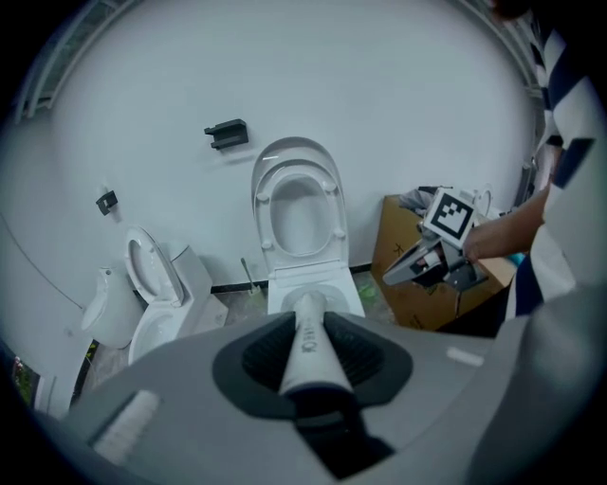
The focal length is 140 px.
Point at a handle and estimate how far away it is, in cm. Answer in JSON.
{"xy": [310, 334], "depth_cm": 9.2}
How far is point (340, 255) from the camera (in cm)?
64.2
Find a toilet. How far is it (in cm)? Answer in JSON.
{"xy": [342, 292], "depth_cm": 55.8}
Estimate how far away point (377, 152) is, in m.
0.66
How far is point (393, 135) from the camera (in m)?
0.61
